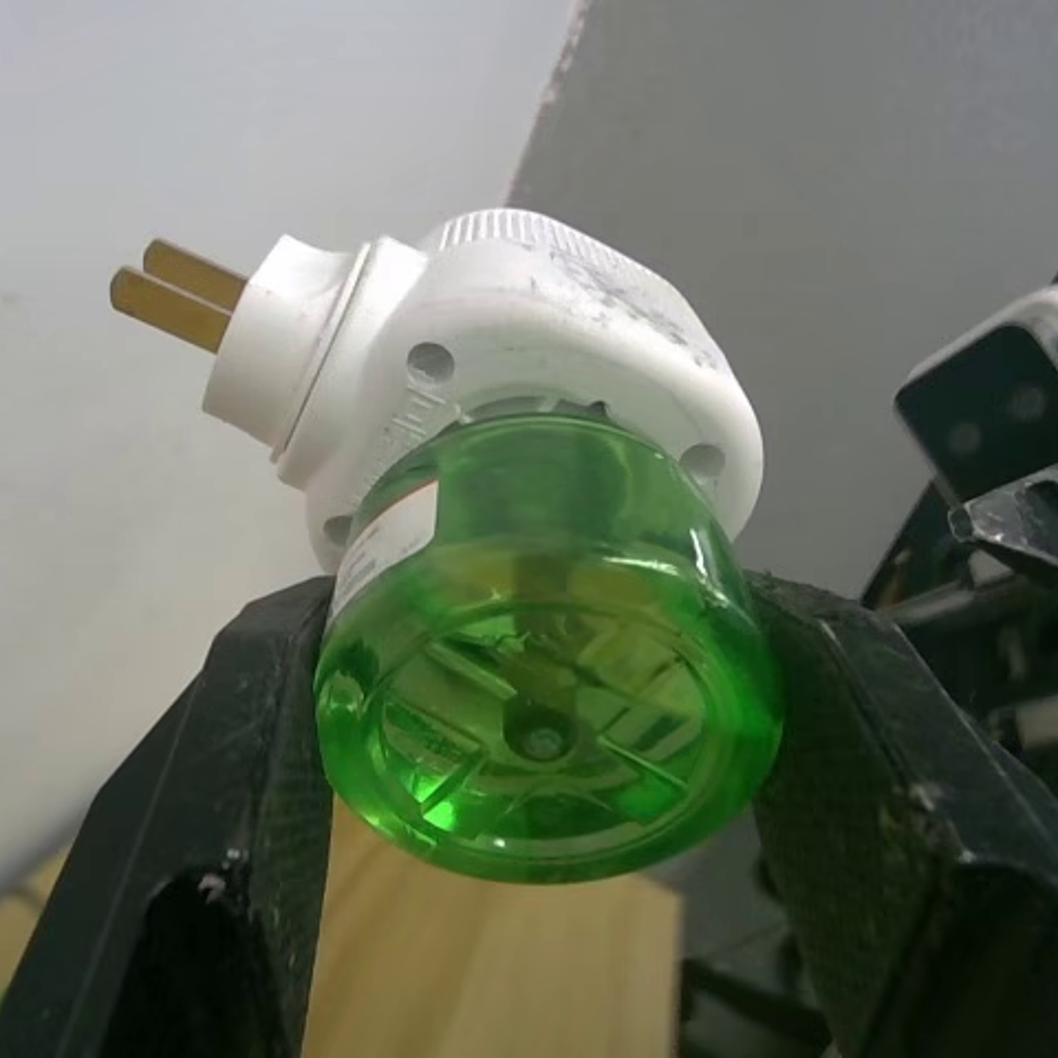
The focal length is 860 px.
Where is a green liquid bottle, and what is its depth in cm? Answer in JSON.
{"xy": [552, 706], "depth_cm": 8.1}
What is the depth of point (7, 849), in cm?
37.3
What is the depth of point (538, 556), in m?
0.074
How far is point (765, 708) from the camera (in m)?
0.077
